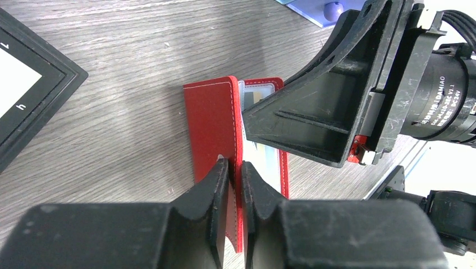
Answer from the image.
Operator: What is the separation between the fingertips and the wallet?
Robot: 4.2 cm
